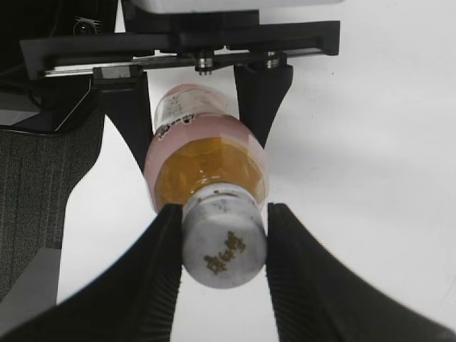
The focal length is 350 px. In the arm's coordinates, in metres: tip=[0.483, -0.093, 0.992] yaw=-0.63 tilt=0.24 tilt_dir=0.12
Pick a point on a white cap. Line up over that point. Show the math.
White cap: at (222, 226)
Spot straight below the gripper: (226, 230)
Offset right in the picture ~ -0.002 m
Offset up in the picture ~ 0.005 m
Picture right, in the arm's axes = (cos(yaw), sin(yaw)) = (cos(-0.63), sin(-0.63)) = (0.808, -0.589)
Picture up, in the arm's axes = (-sin(yaw), cos(yaw)) = (0.589, 0.808)
Move = offset right * picture right + offset up * picture up = -0.002 * (0.808, -0.589) + 0.005 * (0.589, 0.808) = (0.001, 0.005) m
New position = tip + move = (0.483, -0.093) + (0.001, 0.005) = (0.484, -0.088) m
Length of the move = sqrt(0.001**2 + 0.005**2) = 0.005 m
Lined up to begin with (within 0.02 m)? 0.005 < 0.02, so yes
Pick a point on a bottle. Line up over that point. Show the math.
Bottle: at (206, 160)
Spot straight below the gripper: (226, 230)
Offset right in the picture ~ -0.002 m
Offset up in the picture ~ 0.016 m
Picture right, in the arm's axes = (cos(yaw), sin(yaw)) = (cos(-0.63), sin(-0.63)) = (0.808, -0.589)
Picture up, in the arm's axes = (-sin(yaw), cos(yaw)) = (0.589, 0.808)
Move = offset right * picture right + offset up * picture up = -0.002 * (0.808, -0.589) + 0.016 * (0.589, 0.808) = (0.008, 0.014) m
New position = tip + move = (0.483, -0.093) + (0.008, 0.014) = (0.491, -0.079) m
Length of the move = sqrt(0.008**2 + 0.014**2) = 0.016 m
Lined up to begin with (within 0.02 m)? 0.016 < 0.02, so yes
